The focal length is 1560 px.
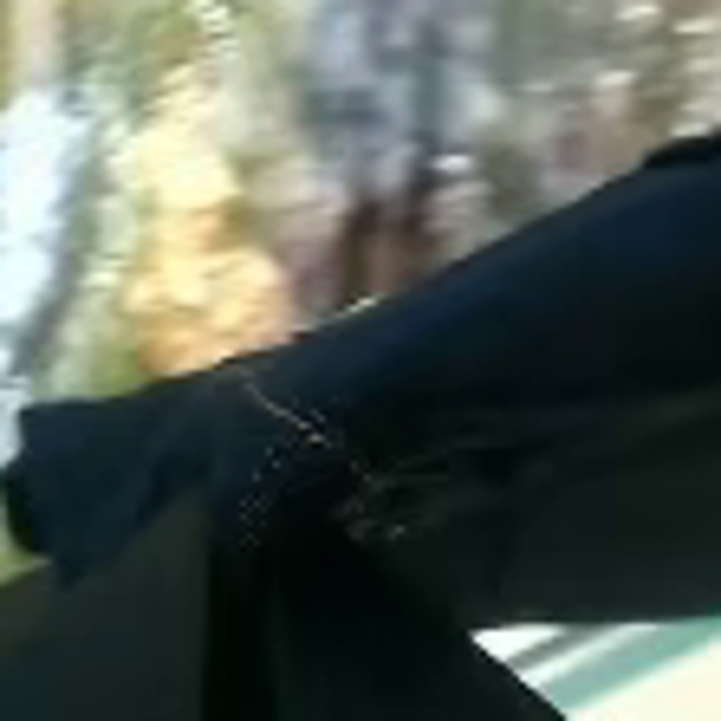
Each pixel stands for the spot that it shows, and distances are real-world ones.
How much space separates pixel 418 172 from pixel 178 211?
0.278 ft

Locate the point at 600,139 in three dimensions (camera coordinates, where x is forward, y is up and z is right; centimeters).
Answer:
(54.4, 7.6, 8.2)

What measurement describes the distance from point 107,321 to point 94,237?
0.030 m

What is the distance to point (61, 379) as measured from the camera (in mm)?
543

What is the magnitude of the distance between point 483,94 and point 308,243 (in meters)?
0.080

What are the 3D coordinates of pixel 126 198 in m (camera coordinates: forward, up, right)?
(0.541, 0.057, -0.082)

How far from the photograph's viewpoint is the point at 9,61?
1.761ft

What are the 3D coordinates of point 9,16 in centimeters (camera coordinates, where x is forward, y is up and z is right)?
(53.7, 12.2, -12.3)

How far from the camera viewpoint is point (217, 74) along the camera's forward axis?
1.772 feet

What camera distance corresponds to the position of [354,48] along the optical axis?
54.2 centimetres

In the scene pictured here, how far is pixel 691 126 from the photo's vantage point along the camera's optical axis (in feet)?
1.804

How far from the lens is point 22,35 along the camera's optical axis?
53.7 centimetres

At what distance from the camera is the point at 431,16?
54.3 cm

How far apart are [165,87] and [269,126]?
39mm

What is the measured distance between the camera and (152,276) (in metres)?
0.543

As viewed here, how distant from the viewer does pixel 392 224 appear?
1.788 feet

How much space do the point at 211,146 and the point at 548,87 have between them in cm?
11.8

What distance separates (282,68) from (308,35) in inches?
0.57
